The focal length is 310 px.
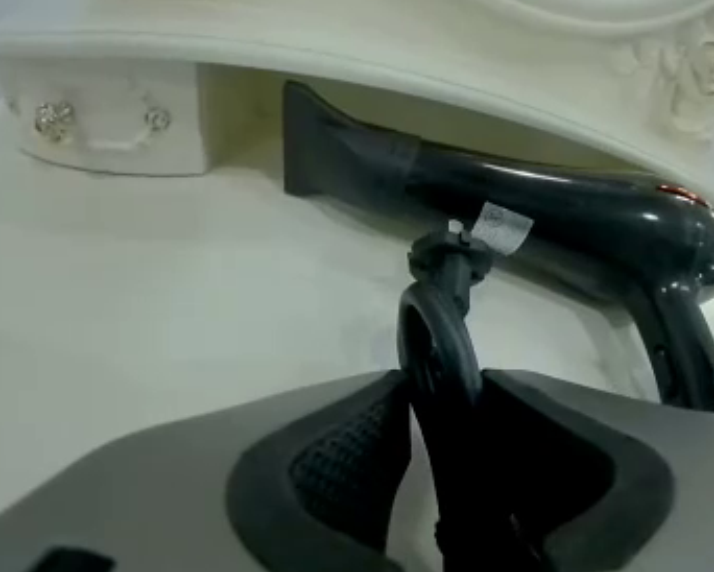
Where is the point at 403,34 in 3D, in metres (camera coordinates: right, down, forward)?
(0.027, -0.197, 0.198)

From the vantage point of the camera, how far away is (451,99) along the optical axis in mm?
139

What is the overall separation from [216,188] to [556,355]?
0.22m

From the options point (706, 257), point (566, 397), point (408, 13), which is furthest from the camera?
point (408, 13)

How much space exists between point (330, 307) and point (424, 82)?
0.402ft

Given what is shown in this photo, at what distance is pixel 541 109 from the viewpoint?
0.14m

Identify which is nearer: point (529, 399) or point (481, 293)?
point (529, 399)

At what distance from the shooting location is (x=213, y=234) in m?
0.17

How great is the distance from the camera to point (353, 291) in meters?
0.16

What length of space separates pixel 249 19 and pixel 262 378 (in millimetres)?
237

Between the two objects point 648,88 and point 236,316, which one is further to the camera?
point 648,88

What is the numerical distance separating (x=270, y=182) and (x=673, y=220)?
0.24 meters

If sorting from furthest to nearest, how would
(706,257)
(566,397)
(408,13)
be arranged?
(408,13) > (706,257) > (566,397)

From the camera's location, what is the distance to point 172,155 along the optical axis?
0.578 ft

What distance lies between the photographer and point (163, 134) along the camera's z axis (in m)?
0.16

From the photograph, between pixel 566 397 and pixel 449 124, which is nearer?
pixel 566 397

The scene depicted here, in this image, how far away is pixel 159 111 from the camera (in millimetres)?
153

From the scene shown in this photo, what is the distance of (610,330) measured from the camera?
155 millimetres

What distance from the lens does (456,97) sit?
138 mm

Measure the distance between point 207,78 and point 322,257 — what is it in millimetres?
120

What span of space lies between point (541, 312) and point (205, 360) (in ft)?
0.55

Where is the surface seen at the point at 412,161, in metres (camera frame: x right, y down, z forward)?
(0.025, -0.058, 0.139)

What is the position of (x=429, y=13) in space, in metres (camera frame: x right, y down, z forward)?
(0.045, -0.209, 0.182)
